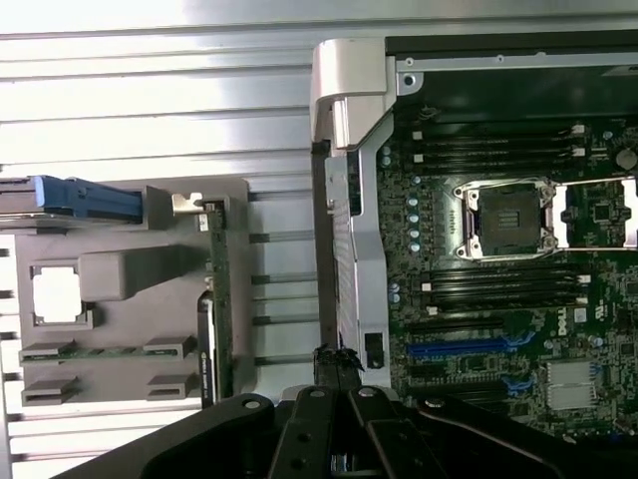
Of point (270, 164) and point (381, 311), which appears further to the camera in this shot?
point (270, 164)

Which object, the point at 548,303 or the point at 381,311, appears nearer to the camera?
the point at 381,311

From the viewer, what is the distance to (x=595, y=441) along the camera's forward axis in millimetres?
376

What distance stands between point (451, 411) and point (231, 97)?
348mm

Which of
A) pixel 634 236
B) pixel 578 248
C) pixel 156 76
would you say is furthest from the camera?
pixel 156 76

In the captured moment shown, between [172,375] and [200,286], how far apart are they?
0.087 metres

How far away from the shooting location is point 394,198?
0.361 metres

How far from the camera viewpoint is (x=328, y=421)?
9.2 cm

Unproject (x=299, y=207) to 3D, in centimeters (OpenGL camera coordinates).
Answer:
(-1.8, 3.6, -37.8)

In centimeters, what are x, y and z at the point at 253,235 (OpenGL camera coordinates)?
(-6.2, 0.9, -37.8)

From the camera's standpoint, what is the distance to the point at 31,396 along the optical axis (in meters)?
0.350

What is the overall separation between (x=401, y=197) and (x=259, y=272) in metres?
0.151

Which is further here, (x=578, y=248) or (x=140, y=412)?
(x=140, y=412)

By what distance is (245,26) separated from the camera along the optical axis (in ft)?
1.216

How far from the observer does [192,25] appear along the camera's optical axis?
1.213ft

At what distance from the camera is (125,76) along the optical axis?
370 mm

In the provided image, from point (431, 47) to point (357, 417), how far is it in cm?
19.3

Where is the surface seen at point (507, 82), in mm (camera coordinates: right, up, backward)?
(117, 100, -240)

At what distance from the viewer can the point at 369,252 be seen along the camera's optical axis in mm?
215

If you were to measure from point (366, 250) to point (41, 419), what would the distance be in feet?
1.235

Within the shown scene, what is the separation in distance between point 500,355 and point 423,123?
22.9 centimetres

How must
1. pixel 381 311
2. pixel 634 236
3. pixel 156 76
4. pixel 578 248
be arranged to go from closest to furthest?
pixel 381 311, pixel 634 236, pixel 578 248, pixel 156 76

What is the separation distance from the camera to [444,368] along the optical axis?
0.368 m
